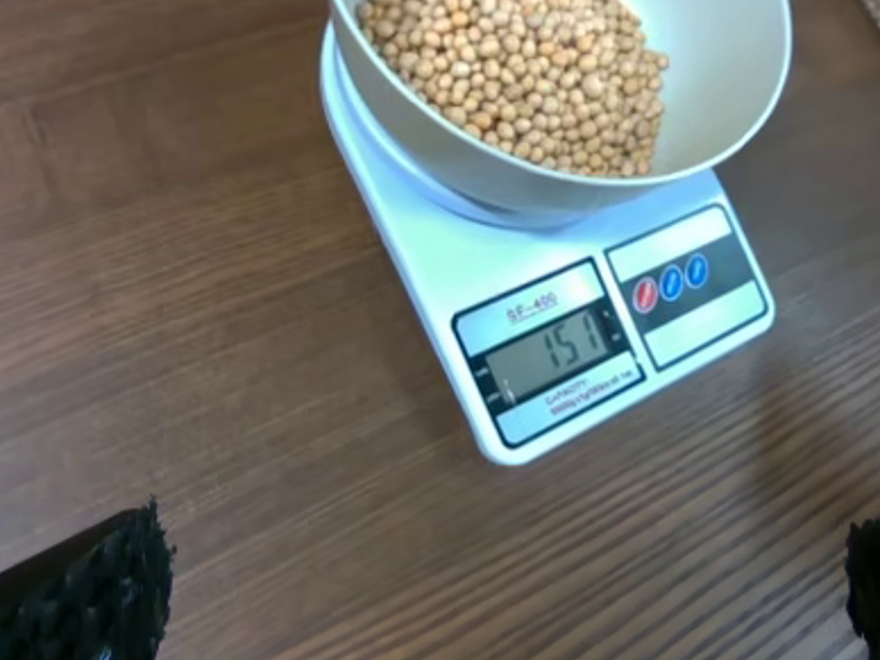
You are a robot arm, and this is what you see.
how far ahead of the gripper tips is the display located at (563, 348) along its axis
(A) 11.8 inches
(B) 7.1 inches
B
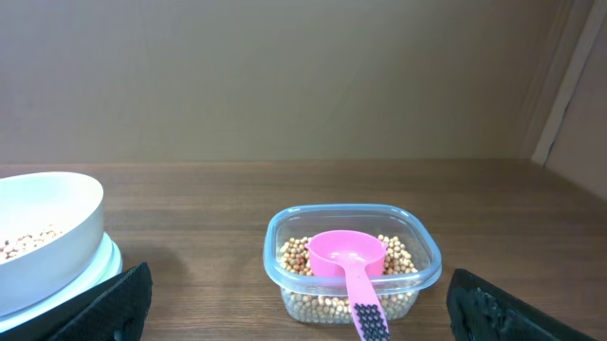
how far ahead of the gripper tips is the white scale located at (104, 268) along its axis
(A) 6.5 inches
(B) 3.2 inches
A
